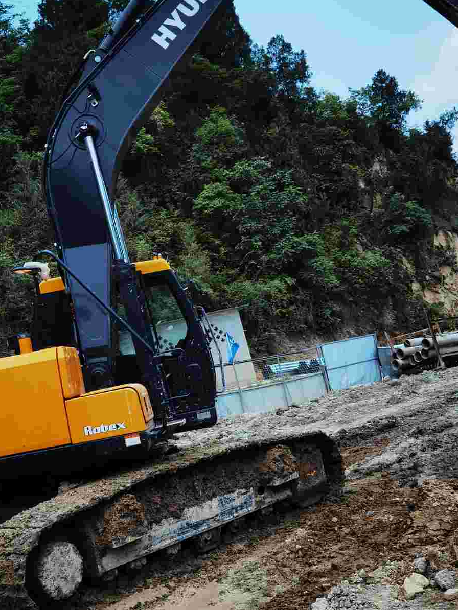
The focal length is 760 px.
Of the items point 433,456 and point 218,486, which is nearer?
point 218,486

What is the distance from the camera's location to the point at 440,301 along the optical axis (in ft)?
109

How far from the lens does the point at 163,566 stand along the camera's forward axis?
20.8 feet

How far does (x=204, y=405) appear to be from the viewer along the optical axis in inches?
275

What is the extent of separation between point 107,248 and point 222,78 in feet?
90.3

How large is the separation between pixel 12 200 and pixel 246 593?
794 inches

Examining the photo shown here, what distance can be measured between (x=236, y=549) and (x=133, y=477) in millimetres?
1149

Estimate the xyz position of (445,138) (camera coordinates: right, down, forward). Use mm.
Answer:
(11126, -8601, 39341)

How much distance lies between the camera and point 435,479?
667cm

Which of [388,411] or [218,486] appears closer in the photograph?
[218,486]

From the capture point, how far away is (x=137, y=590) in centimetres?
597

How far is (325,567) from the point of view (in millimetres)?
5424

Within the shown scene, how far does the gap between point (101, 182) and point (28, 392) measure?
1863 mm

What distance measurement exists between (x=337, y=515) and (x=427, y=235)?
29.0 m

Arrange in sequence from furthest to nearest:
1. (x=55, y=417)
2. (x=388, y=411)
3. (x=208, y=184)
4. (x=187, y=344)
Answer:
(x=208, y=184) → (x=388, y=411) → (x=187, y=344) → (x=55, y=417)

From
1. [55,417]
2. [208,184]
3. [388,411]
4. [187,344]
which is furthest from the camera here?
[208,184]

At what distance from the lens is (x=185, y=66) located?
7.20 meters

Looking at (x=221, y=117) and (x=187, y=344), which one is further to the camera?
(x=221, y=117)

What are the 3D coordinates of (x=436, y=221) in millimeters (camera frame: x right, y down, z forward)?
(9600, -3906, 35733)

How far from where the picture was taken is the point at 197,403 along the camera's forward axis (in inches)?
274

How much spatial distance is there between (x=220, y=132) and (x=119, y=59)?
23.6 meters

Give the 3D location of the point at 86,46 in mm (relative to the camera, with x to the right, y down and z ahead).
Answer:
(-5480, -9939, 28402)

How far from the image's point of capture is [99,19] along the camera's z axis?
3044 cm
